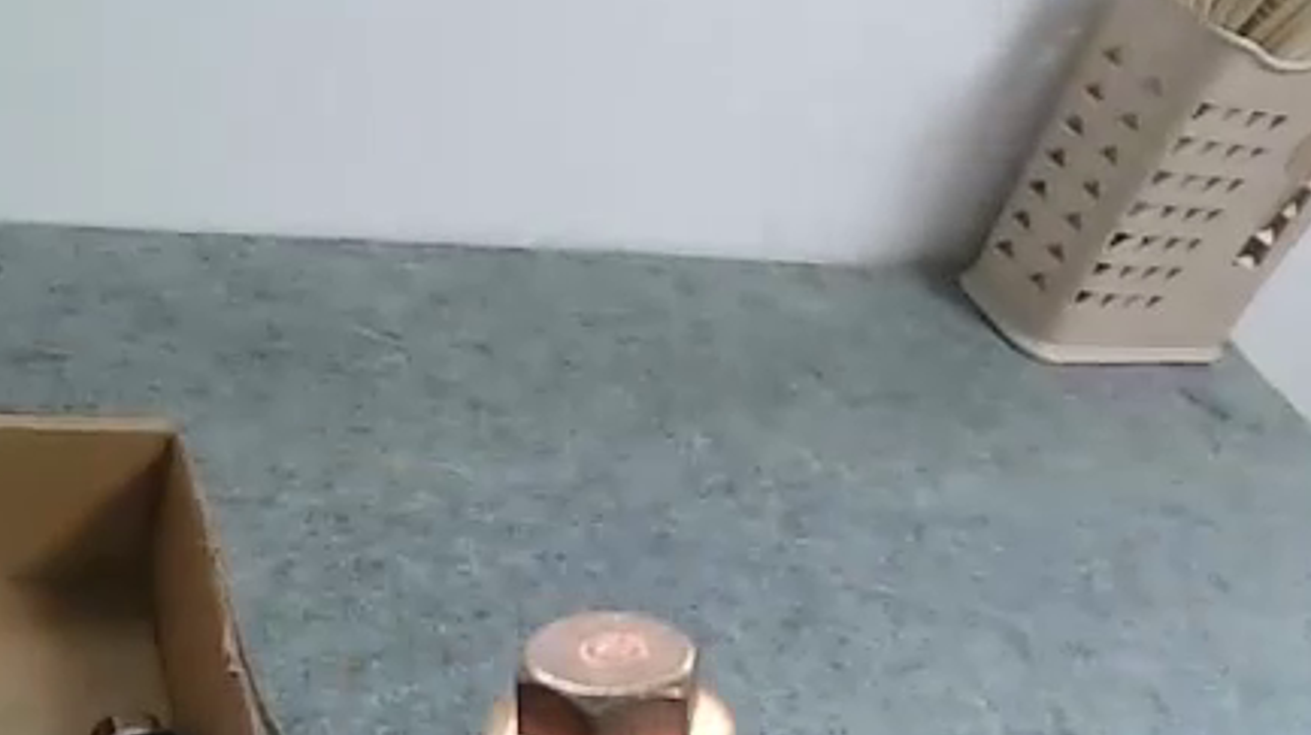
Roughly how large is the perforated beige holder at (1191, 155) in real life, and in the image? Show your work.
True size ≈ 15.9 cm
Opposite edges: (1097, 362), (1257, 49)
Size in pixels = √((1257 - 1097)² + (362 - 49)²) = 352 px
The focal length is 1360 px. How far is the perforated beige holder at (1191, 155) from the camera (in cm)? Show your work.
Depth = focal length · true size / size in pixels = 1360 · 15.9 / 352 = 61.4 cm
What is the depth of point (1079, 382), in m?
0.66
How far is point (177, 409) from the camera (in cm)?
41.5
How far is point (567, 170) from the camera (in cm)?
53.5
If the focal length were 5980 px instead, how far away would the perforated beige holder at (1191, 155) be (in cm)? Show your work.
Depth = focal length · true size / size in pixels = 5980 · 15.9 / 352 = 270.1 cm
